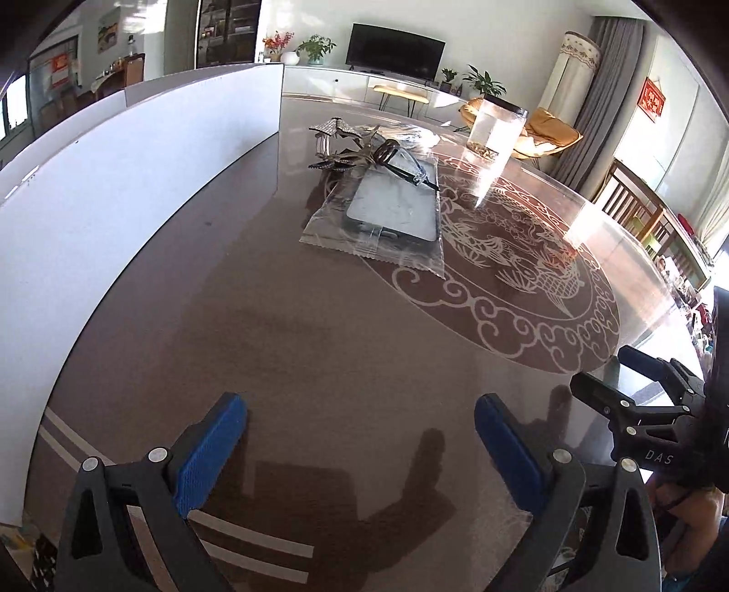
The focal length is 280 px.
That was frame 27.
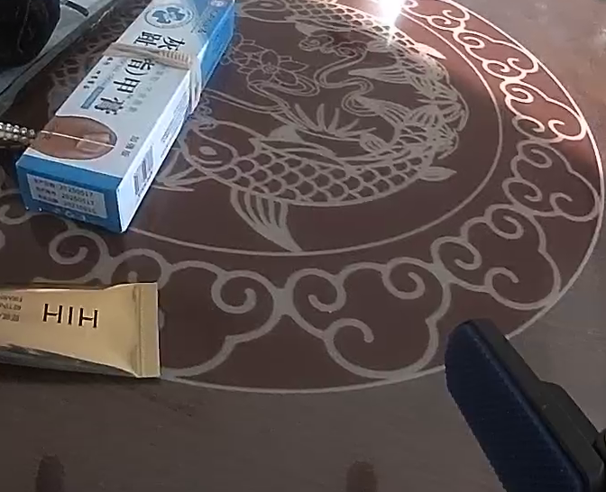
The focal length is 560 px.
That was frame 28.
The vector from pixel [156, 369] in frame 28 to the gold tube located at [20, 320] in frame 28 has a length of 4 centimetres.
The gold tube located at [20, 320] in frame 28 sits 14 centimetres from the camera.
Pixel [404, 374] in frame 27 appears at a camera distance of 14 centimetres.
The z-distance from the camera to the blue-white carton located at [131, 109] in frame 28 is 19 centimetres.
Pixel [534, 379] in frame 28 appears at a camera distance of 9 centimetres.
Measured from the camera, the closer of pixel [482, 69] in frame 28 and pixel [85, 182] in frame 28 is pixel [85, 182] in frame 28.
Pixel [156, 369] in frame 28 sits 15 centimetres from the camera.
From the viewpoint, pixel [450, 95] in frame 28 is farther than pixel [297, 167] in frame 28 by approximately 5 centimetres.
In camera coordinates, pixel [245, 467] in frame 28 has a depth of 14 centimetres.
